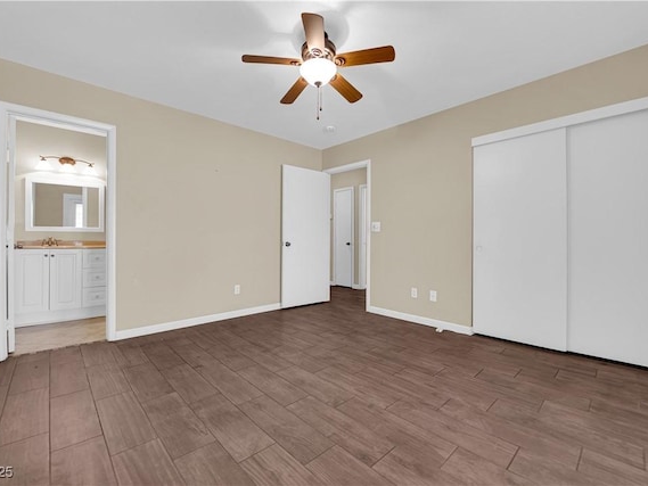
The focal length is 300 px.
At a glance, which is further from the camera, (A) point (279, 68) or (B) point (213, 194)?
(B) point (213, 194)

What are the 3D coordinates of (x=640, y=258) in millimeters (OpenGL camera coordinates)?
(2466, -125, -2420)

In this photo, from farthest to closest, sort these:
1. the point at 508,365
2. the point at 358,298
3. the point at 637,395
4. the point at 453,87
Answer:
the point at 358,298 > the point at 453,87 > the point at 508,365 > the point at 637,395

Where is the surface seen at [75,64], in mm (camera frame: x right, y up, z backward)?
(-2114, 1520, -2453)

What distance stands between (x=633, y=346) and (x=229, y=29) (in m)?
3.91

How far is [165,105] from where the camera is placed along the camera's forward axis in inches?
127

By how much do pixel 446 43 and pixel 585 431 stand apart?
2.64 m

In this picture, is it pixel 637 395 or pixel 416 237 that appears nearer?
pixel 637 395

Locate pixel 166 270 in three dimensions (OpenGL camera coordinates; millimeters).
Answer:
(-1748, -303, -3238)

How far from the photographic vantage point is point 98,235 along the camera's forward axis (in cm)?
432

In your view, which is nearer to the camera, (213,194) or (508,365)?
(508,365)

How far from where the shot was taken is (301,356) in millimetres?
2584

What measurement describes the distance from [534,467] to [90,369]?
2.92 m

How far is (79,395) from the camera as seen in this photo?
1893 mm

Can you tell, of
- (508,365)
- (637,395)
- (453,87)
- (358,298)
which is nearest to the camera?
(637,395)

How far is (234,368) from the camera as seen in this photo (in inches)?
91.6

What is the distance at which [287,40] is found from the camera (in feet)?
7.19

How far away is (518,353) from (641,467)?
1386 mm

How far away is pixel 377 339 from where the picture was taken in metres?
3.06

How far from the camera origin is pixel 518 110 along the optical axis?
295 cm

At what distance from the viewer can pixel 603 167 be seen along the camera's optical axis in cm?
258

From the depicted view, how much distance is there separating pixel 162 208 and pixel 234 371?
1.98 m

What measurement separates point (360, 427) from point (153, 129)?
3.38 meters
